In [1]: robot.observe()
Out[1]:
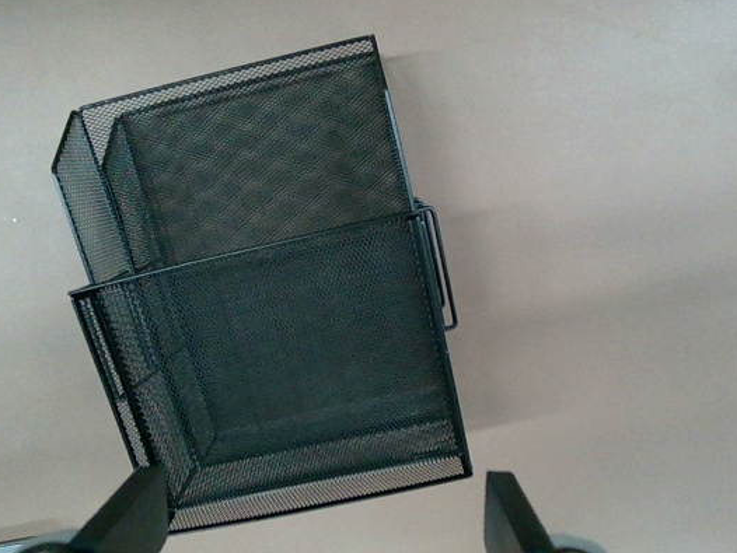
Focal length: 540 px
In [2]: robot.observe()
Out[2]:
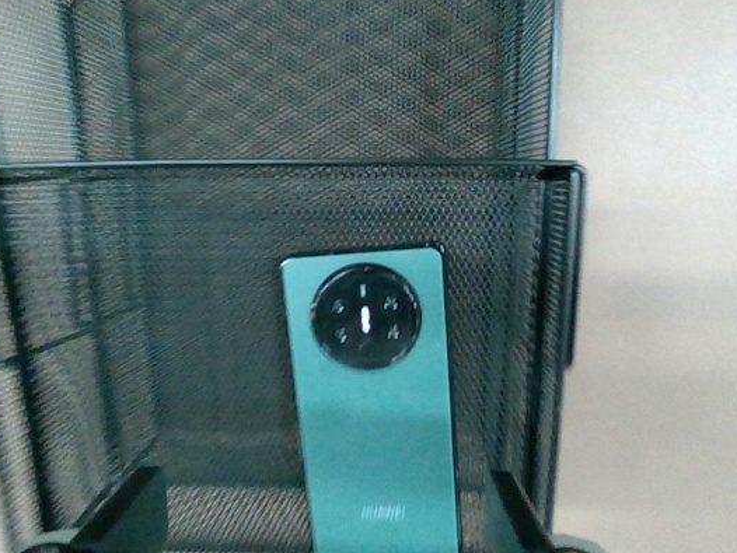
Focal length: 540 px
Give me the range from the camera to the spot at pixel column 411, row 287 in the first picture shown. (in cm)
51.8 centimeters
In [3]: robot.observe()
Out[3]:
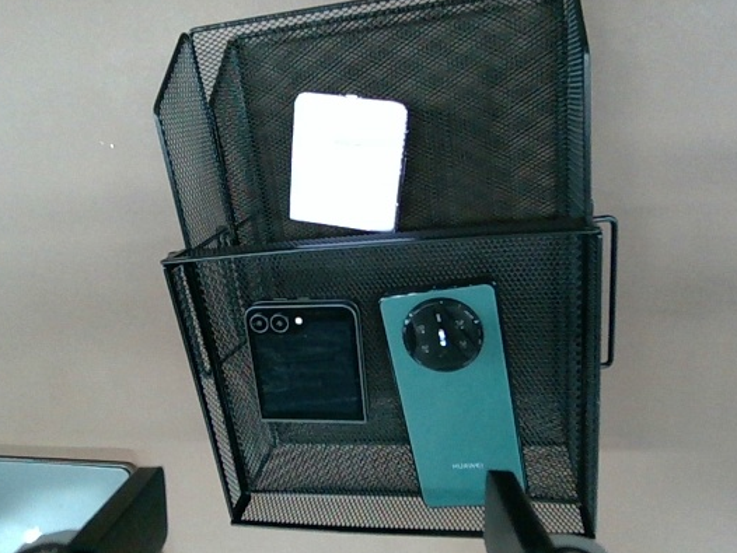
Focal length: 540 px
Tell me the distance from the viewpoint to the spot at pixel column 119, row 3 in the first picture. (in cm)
47.9 centimeters
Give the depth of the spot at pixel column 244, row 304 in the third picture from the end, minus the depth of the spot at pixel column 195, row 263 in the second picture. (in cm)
15.6 centimeters
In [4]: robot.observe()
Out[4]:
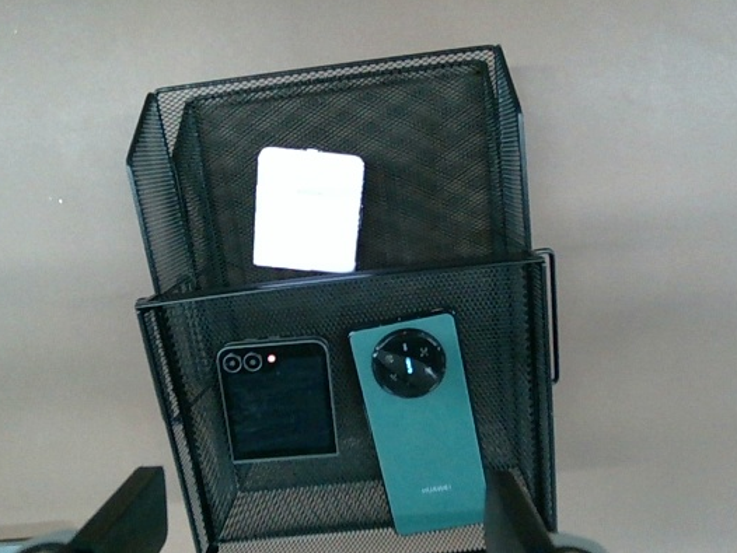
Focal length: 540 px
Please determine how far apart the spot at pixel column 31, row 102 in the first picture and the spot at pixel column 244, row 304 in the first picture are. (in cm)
26.8 centimeters
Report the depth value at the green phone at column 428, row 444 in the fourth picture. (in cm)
36.0 centimeters
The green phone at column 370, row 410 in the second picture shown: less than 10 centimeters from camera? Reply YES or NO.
NO
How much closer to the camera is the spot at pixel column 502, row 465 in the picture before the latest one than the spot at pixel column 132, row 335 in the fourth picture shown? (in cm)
15.1 centimeters
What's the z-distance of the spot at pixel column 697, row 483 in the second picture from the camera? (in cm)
38.7 centimeters
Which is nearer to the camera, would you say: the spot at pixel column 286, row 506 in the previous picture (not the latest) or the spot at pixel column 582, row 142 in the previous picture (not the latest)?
The spot at pixel column 582, row 142 in the previous picture (not the latest)
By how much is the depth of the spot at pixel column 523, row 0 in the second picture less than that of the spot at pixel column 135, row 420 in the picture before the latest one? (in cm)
28.9 centimeters
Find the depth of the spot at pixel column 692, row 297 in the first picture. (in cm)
51.9 centimeters
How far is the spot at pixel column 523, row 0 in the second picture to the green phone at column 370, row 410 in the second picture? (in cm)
21.9 centimeters
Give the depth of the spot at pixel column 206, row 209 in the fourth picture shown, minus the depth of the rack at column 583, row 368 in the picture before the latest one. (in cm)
12.9 centimeters
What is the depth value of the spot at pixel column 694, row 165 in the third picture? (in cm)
39.2 centimeters
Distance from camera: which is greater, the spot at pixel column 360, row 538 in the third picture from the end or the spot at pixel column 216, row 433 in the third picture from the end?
The spot at pixel column 216, row 433 in the third picture from the end
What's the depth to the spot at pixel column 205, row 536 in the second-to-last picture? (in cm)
60.4 centimeters
